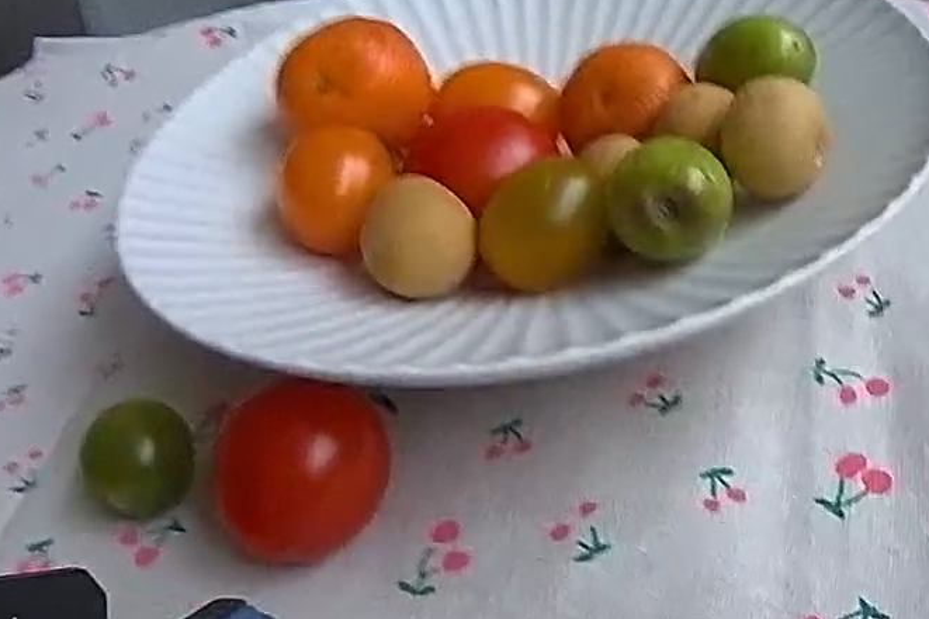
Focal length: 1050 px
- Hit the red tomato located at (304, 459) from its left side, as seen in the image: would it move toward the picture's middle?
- Yes.
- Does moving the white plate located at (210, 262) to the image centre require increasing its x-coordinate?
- Yes.
